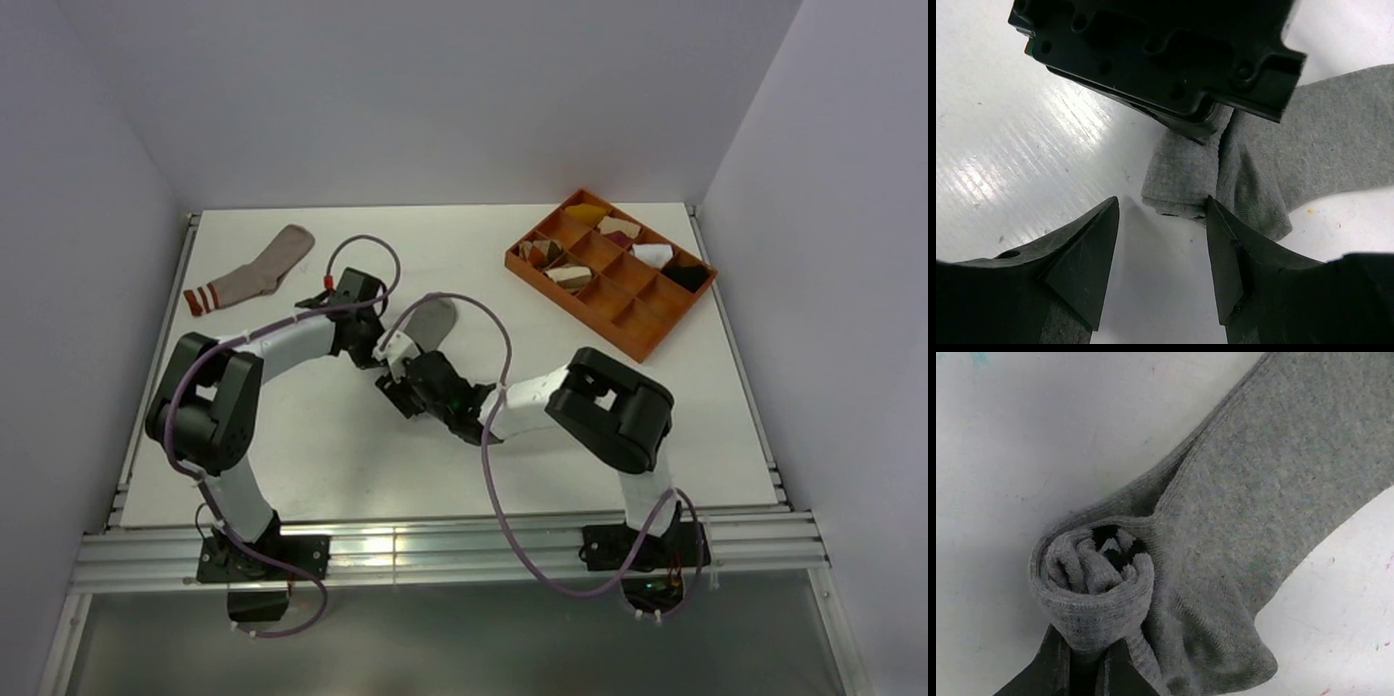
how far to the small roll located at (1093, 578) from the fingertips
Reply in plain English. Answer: The separation between the fingertips and the small roll located at (1093, 578) measures 2.2 cm.
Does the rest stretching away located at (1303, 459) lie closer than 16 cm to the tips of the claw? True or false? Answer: true
